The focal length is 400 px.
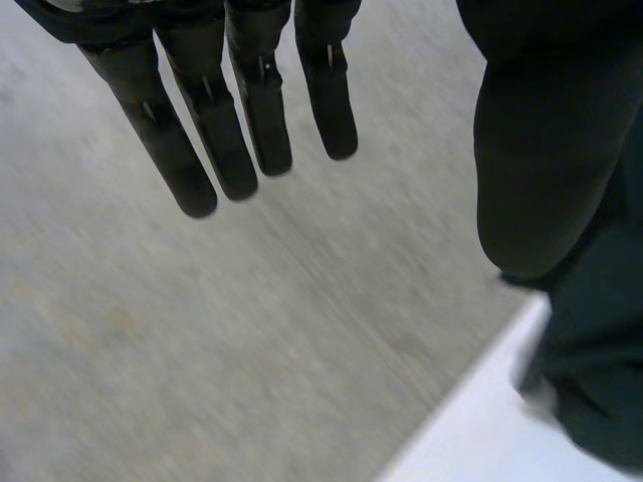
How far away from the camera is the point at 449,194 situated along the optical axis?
2.225ft

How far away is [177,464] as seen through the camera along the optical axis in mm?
511

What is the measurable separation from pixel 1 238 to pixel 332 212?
0.459 metres

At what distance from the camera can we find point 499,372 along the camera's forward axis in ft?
1.829

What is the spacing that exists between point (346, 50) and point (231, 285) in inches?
18.02

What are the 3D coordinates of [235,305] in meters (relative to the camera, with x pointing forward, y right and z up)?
(0.568, -0.125, -0.088)

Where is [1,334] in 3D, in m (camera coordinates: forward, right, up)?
(0.501, -0.411, -0.116)

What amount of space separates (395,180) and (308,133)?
0.164 metres

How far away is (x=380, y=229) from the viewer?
2.094ft

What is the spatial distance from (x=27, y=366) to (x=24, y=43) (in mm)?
468

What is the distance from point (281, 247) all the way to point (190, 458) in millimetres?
311

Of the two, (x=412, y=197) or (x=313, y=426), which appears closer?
(x=313, y=426)

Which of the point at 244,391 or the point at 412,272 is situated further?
the point at 412,272

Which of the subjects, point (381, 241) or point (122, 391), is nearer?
point (122, 391)

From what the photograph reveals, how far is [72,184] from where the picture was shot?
55.7 cm

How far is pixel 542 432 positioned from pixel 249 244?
43.0 cm

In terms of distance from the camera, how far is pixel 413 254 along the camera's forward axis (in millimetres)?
641

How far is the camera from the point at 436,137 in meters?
0.697

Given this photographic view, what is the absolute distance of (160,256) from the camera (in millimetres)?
560

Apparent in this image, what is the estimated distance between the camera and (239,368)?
552 millimetres

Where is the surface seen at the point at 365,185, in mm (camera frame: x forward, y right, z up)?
(649, 70, 97)
